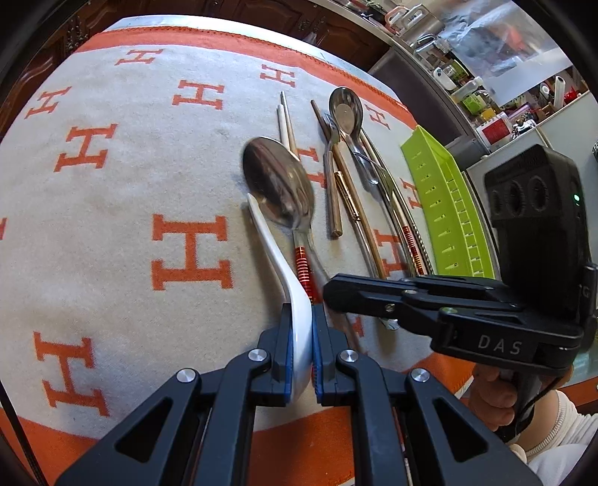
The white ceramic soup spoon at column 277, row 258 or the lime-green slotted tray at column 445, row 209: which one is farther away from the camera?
the lime-green slotted tray
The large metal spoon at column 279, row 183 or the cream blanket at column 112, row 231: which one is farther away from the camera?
the large metal spoon
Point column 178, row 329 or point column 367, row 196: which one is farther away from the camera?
point column 367, row 196
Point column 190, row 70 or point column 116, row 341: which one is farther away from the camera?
point column 190, row 70
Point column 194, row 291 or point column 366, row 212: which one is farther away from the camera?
point column 366, row 212
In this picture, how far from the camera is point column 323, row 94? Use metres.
0.247 m
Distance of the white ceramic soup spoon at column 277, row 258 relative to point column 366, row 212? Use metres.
0.112 m
